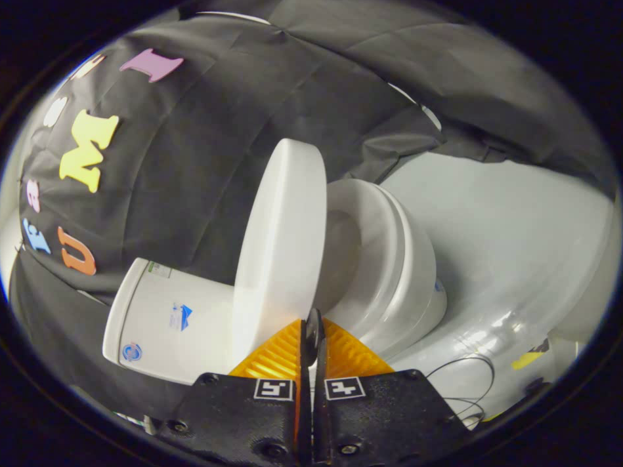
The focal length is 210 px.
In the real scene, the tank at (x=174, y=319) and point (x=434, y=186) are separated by 959 mm, point to point.
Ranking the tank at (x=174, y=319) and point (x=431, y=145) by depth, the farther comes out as point (x=431, y=145).
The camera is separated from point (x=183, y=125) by 615 mm.
